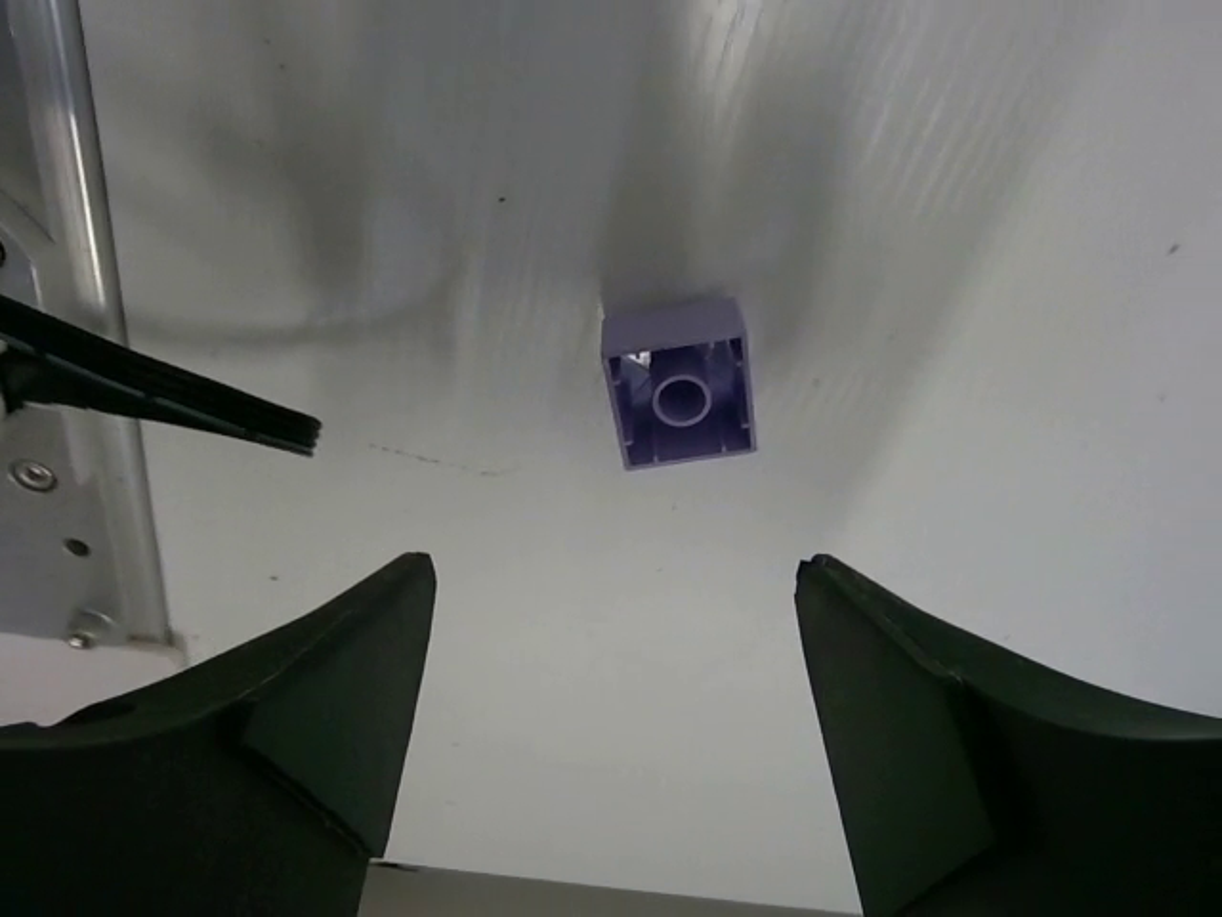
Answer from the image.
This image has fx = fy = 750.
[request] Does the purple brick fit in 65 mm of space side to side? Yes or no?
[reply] yes
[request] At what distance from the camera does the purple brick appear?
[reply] about 163 mm
